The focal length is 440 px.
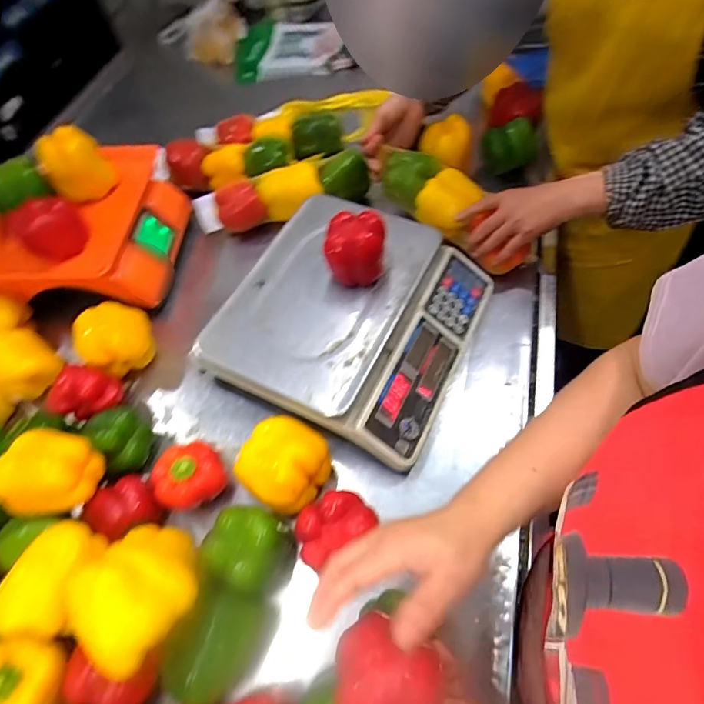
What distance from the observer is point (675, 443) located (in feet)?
0.765

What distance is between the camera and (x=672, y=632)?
195 mm

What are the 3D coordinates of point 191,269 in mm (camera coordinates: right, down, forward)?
(-275, -141, 754)

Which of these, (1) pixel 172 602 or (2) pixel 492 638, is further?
(2) pixel 492 638

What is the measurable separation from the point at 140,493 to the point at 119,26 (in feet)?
3.983

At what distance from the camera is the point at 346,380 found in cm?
52.5

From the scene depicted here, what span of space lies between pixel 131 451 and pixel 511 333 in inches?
21.55

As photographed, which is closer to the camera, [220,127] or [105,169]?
[105,169]

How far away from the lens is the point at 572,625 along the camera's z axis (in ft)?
0.816

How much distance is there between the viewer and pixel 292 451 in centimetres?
48.8

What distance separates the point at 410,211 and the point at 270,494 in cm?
50.0

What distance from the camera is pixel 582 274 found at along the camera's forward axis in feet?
2.930

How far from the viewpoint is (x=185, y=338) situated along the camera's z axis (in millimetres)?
713

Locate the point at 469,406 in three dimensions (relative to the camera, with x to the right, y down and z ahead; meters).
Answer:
(0.162, 0.075, 0.608)

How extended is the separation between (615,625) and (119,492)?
493mm

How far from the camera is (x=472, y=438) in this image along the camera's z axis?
586 mm

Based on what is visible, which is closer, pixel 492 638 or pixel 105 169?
pixel 492 638

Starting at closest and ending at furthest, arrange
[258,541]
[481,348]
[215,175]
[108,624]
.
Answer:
[108,624] < [258,541] < [481,348] < [215,175]

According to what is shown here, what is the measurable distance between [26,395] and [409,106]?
695 mm

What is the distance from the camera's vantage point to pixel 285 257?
0.619m

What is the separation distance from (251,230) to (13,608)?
1.955 feet

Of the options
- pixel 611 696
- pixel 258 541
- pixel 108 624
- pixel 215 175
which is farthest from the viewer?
pixel 215 175

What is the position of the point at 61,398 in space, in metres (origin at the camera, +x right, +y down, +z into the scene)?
(-0.371, 0.060, 0.562)
